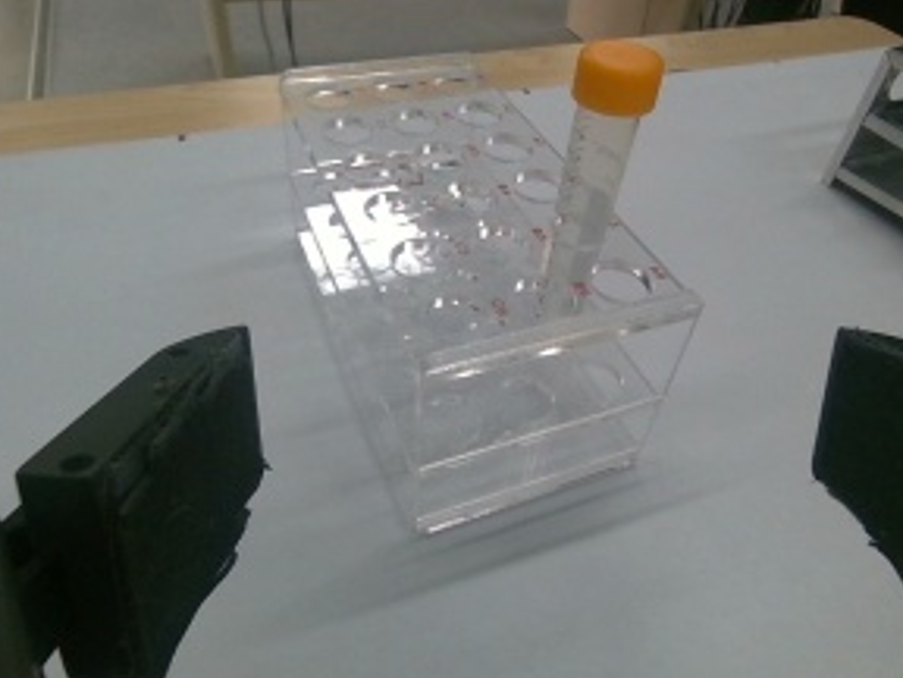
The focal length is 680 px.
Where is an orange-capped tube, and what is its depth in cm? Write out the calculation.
Location: (622, 67)
Endpoints: (558, 315), (627, 41)
Span in the image = sqrt((627 - 558)^2 + (315 - 41)^2) = 283 px
Actual span ≈ 6.8 cm
Distance = focal length * actual span / span in the image = 680 * 6.8 / 283 = 16.3 cm
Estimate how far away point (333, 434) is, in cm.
22.8
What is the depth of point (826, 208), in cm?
34.9
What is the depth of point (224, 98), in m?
0.42
